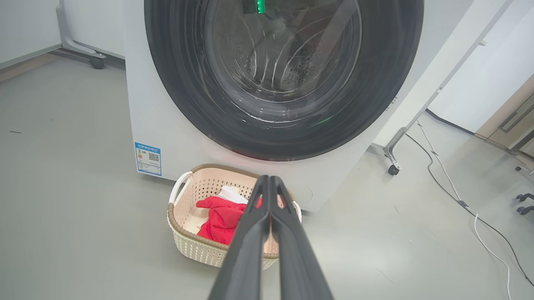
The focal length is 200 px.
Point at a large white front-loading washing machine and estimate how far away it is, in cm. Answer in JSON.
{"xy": [265, 78], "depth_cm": 45.3}
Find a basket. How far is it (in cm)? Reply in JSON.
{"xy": [202, 181], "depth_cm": 53.1}
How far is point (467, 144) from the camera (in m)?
2.415
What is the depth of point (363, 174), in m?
1.036
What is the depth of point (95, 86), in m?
0.825
